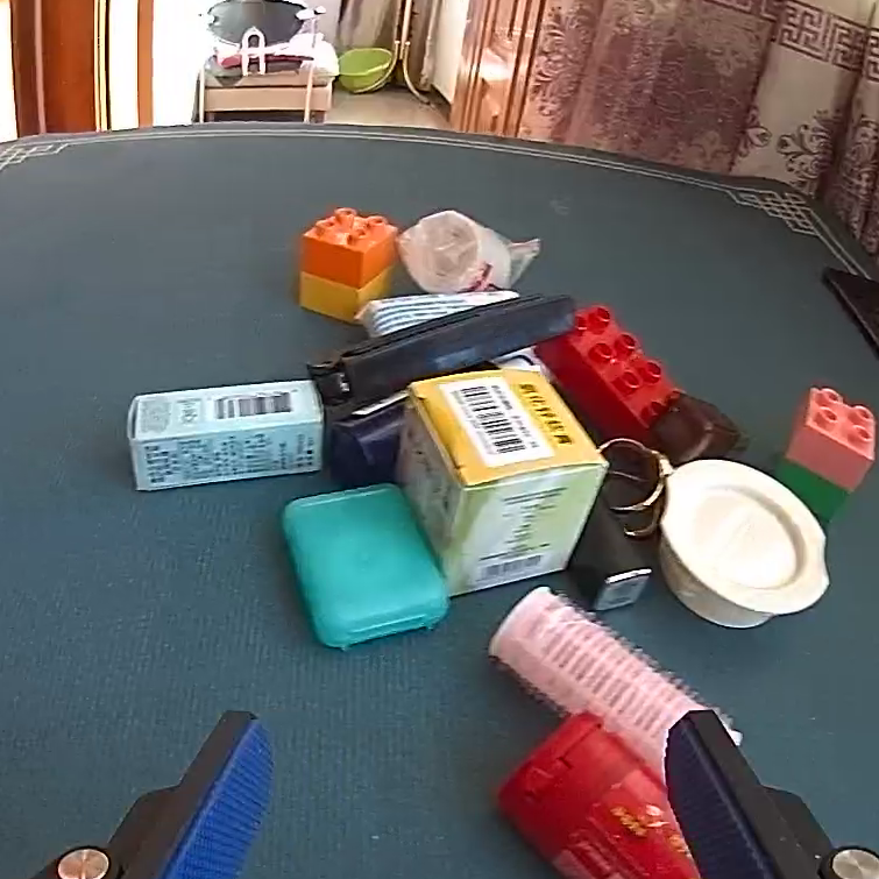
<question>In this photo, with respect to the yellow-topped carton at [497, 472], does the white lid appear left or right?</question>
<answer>right</answer>
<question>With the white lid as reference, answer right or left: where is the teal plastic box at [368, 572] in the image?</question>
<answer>left</answer>
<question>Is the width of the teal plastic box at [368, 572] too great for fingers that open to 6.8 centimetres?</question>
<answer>No</answer>
